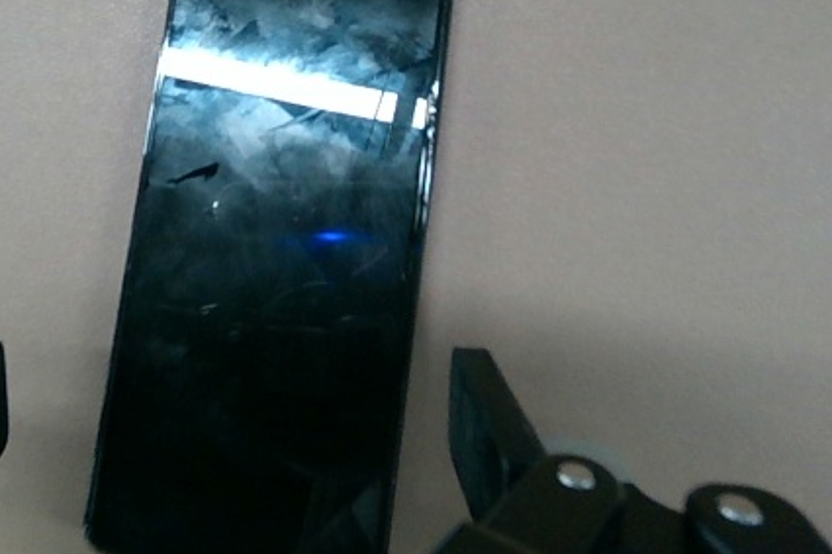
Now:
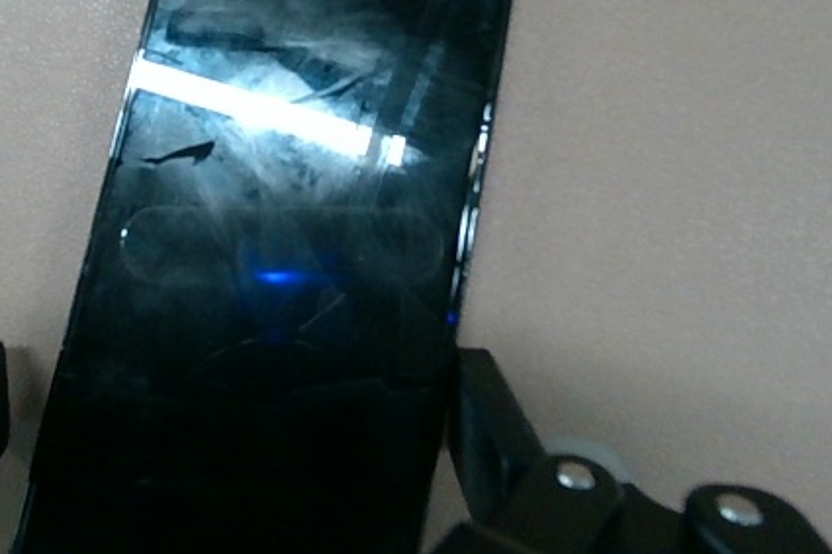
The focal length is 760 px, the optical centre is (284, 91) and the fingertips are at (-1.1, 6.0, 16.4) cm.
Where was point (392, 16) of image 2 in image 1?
[351, 53]
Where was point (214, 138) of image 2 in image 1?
[218, 159]
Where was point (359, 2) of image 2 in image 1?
[324, 44]
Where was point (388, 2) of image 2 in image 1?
[348, 42]
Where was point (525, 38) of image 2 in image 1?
[463, 53]
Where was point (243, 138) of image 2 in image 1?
[241, 158]
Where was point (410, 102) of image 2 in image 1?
[369, 121]
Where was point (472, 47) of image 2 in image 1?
[416, 73]
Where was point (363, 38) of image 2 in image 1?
[329, 72]
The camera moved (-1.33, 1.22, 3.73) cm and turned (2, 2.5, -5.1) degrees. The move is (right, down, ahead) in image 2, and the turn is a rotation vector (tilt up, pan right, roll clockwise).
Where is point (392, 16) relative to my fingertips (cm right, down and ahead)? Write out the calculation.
Match in image 1: (351, 53)
Lens distortion: small
Corrected for the turn = (351, 53) rotated by (-2, -2.5, 5.1) degrees = (320, 84)
Parallax in x = 320 - 392 = -72 px
Pixels from centre = 320 - 284 = 36 px
Depth = (focal length × move right - pixels from centre × move ahead) / parallax = (760 × (-1.33) - 36 × 3.73) / (-72) = (-1010.8 - 134.28) / (-72) = -1145.08 / (-72) = 15.9 cm
Right of the camera = (x - centre x) × depth / focal length = (392 - 284) × 15.9 / 760 = 2.3 cm
Down from the camera = (y - centre y) × depth / focal length = (16 - 91) × 15.9 / 760 = -1.6 cm
From the fingertips = (right, down, depth) - fingertips = (2.3, -1.6, 15.9) - (-1.1, 6.0, 16.4) = (3.4, -7.6, -0.5) cm
If I closed now, would that point be between the fingertips? no
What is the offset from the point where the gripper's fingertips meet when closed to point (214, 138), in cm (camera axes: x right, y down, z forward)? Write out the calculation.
Match in image 1: (218, 159)
Lens distortion: small
Corrected for the turn = (218, 159) rotated by (-2, -2.5, 5.1) degrees = (177, 179)
Parallax in y = 179 - 138 = 41 px
Pixels from centre = 179 - 91 = 88 px
Depth = (focal length × move down - pixels from centre × move ahead) / parallax = (760 × 1.22 - 88 × 3.73) / 41 = (927.2 - 328.24) / 41 = 598.96 / 41 = 14.6 cm
Right of the camera = (x - centre x) × depth / focal length = (214 - 284) × 14.6 / 760 = -1.3 cm
Down from the camera = (y - centre y) × depth / focal length = (138 - 91) × 14.6 / 760 = 0.9 cm
From the fingertips = (right, down, depth) - fingertips = (-1.3, 0.9, 14.6) - (-1.1, 6.0, 16.4) = (-0.2, -5.1, -1.8) cm
If I closed now, would that point be between the fingertips? no
